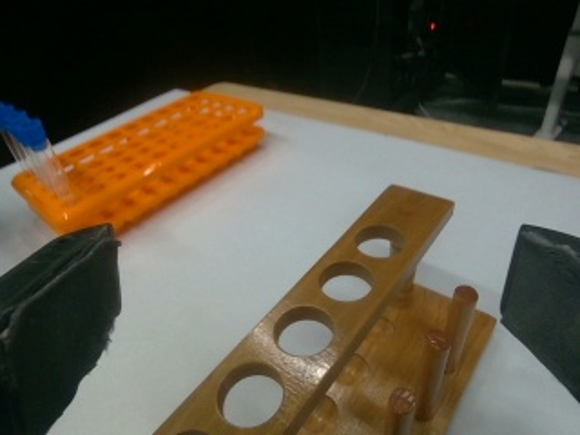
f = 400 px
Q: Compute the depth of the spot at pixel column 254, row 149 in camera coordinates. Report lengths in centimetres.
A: Approximately 45.5 cm.
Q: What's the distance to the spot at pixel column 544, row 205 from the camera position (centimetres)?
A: Approximately 32.1 cm.
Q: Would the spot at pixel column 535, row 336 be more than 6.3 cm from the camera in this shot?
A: Yes.
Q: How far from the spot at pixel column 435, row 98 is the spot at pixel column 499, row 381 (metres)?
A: Approximately 2.022 m.
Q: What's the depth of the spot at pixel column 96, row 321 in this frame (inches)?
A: Approximately 2.9 in.
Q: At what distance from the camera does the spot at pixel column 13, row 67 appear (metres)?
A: Approximately 0.878 m.
